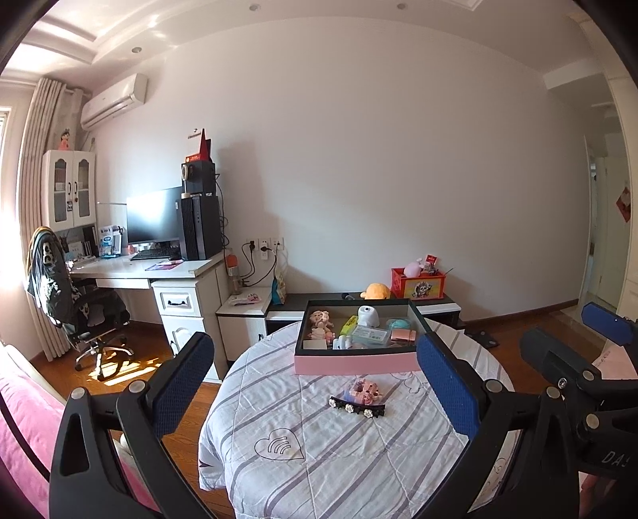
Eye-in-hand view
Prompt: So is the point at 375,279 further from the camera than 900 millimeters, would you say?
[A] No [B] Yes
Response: B

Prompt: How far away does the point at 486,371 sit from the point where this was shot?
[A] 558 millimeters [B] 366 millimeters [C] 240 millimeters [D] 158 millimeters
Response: B

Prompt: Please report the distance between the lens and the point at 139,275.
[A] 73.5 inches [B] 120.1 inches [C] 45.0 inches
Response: C

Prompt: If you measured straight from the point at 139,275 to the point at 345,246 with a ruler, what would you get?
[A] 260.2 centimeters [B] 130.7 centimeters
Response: B

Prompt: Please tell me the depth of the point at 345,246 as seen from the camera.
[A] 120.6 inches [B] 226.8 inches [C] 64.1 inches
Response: C

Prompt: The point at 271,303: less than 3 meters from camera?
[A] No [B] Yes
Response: B

